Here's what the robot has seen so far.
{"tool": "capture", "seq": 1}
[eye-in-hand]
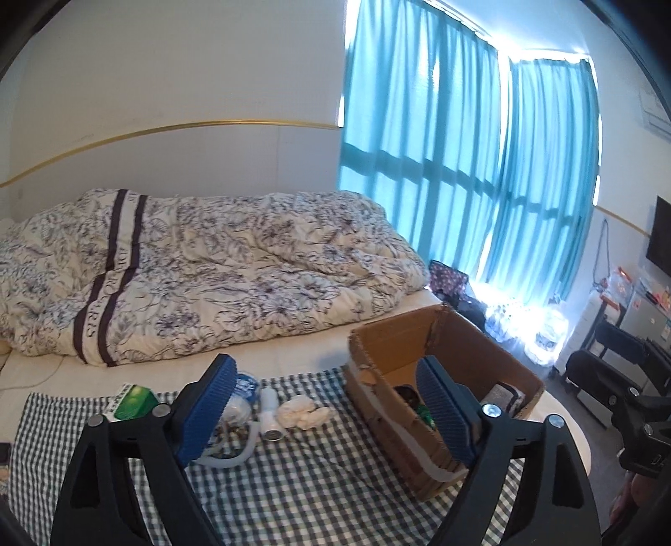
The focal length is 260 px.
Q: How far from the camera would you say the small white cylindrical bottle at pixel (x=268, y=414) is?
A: 0.364 metres
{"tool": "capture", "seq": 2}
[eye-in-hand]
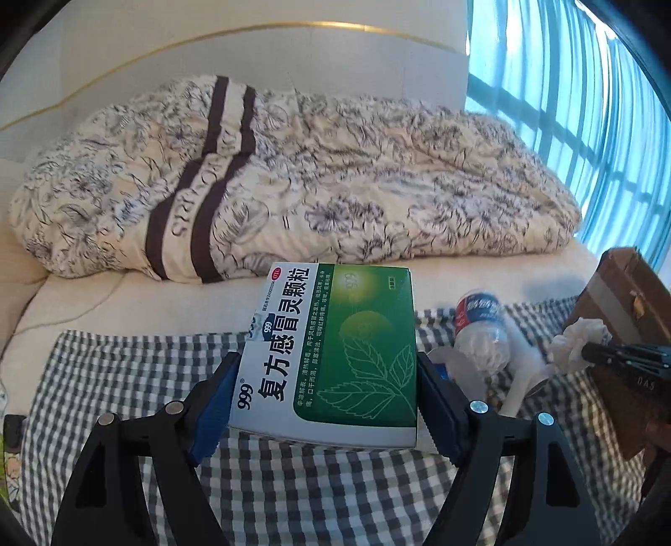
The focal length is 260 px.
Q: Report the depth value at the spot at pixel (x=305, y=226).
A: 0.347 metres
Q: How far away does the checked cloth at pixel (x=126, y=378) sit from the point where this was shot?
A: 0.216 metres
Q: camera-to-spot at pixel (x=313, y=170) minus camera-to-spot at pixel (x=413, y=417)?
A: 0.430 metres
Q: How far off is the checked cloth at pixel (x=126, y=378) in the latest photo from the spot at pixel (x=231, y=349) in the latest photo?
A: 0.137 metres
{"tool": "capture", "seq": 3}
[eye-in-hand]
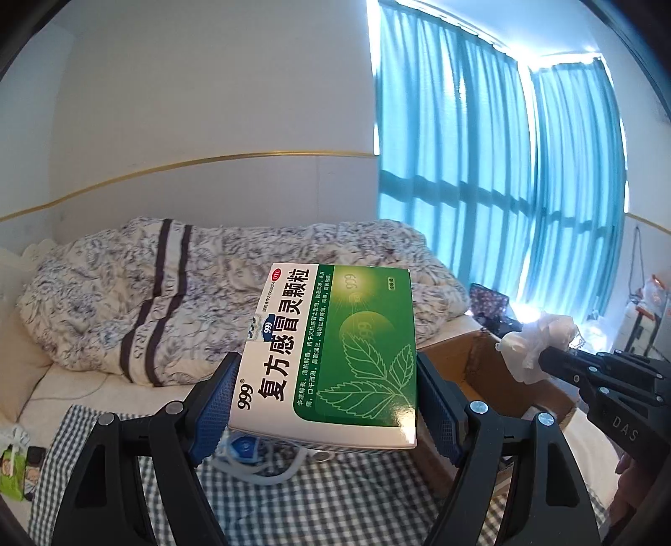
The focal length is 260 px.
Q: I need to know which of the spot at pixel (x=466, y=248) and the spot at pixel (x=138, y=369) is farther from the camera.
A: the spot at pixel (x=466, y=248)
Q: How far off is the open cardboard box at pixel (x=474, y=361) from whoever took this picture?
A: 0.463 metres
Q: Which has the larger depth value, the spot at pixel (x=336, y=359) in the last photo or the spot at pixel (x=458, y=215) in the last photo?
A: the spot at pixel (x=458, y=215) in the last photo
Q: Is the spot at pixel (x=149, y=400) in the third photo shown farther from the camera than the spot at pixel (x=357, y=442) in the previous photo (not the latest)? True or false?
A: true
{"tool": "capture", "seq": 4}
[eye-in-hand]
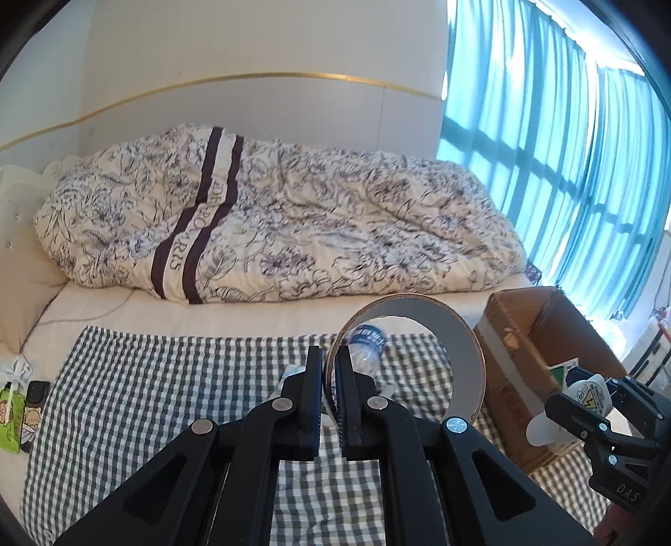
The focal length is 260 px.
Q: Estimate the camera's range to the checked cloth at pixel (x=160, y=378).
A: 0.340 metres
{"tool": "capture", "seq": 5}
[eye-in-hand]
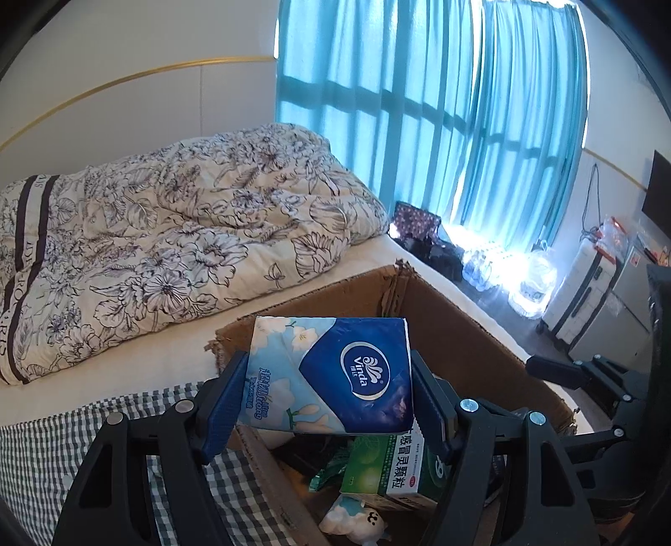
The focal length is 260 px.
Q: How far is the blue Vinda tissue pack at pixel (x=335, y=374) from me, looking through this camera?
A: 0.096 metres
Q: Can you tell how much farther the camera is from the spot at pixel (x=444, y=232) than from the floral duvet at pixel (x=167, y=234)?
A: 1.340 metres
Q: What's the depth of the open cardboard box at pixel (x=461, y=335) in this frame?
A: 0.233 metres
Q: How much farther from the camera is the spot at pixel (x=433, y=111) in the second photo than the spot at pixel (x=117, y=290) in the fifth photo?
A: 0.212 metres
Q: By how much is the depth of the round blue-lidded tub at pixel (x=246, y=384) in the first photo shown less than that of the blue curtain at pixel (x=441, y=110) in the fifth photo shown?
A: 0.923 metres
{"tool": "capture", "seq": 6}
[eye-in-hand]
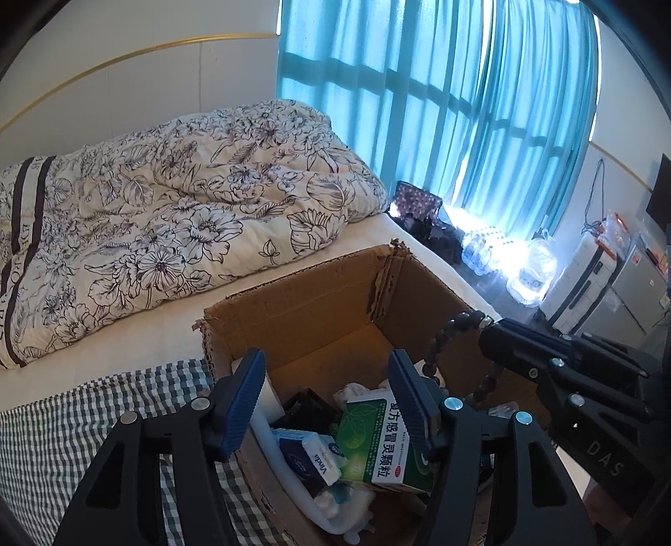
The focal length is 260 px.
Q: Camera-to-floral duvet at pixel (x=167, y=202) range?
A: 0.461 metres
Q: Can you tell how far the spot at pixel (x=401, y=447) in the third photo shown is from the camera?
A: 0.073 metres
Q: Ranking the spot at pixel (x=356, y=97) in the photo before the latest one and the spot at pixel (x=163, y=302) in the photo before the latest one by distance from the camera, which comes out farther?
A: the spot at pixel (x=356, y=97) in the photo before the latest one
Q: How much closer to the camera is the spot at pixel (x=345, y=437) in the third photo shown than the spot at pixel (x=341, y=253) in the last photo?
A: 0.411 metres
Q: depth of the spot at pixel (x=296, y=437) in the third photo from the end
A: 0.065 metres
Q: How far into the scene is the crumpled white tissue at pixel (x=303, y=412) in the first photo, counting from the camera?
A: 0.369 metres
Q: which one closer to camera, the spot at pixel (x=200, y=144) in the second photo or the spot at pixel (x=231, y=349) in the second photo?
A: the spot at pixel (x=231, y=349) in the second photo
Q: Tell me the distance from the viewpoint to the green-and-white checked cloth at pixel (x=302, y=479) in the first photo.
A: 0.303 metres
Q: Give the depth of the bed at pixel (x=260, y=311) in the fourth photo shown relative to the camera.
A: 0.502 metres
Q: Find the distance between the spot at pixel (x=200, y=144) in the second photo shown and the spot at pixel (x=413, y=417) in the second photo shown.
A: 0.612 metres
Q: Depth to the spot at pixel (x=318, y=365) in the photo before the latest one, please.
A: 0.098 metres
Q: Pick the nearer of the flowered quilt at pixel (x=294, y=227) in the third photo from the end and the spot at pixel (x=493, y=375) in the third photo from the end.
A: the spot at pixel (x=493, y=375) in the third photo from the end
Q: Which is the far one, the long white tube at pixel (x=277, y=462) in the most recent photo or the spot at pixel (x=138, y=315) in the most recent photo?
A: the spot at pixel (x=138, y=315) in the most recent photo
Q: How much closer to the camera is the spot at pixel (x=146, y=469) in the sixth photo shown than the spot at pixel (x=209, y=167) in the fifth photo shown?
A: 0.472 metres
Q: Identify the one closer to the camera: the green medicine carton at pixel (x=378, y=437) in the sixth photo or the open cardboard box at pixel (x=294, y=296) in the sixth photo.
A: the green medicine carton
